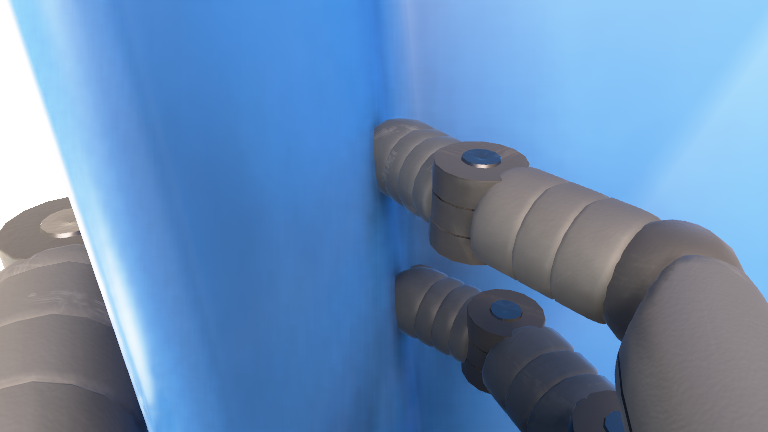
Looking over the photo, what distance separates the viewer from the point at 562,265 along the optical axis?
3.37 inches

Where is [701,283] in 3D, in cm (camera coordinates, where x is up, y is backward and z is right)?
(-0.8, -6.9, 3.6)

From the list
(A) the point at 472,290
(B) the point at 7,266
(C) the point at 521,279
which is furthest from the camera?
(A) the point at 472,290

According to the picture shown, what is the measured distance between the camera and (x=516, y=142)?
0.152 metres

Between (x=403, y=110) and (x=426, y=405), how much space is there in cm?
9.1

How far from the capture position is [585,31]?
0.462 feet

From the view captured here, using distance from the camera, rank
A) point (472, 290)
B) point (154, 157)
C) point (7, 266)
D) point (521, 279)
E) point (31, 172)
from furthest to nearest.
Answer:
point (31, 172) > point (472, 290) > point (521, 279) > point (7, 266) > point (154, 157)

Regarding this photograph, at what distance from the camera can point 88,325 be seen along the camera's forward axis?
6.3 cm

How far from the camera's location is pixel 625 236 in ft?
0.269

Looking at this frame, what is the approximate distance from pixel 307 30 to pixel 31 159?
218mm

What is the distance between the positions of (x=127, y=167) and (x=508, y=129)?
0.132 metres

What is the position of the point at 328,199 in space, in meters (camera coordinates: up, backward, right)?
(0.002, -0.068, -0.006)

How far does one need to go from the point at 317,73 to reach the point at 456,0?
8.3 centimetres

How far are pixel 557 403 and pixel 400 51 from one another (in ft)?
0.279

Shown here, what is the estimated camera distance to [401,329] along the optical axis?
137mm

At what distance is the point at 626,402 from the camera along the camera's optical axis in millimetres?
65

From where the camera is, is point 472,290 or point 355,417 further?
point 472,290

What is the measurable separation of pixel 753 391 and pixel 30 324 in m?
0.070

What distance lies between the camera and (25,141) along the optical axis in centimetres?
23.5

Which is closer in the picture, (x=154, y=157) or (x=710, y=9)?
(x=154, y=157)

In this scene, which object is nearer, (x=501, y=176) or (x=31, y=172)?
(x=501, y=176)

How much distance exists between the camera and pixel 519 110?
14.9cm

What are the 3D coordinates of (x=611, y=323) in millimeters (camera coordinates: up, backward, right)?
(-15, -83, 31)
